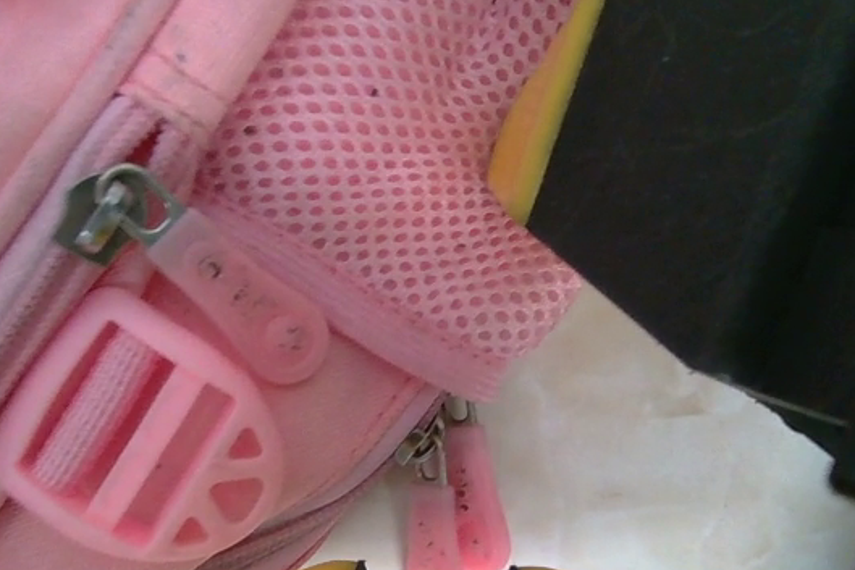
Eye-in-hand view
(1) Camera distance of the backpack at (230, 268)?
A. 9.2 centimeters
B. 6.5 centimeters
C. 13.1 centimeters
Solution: A
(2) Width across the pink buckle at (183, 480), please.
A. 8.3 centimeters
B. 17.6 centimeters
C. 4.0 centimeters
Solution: C
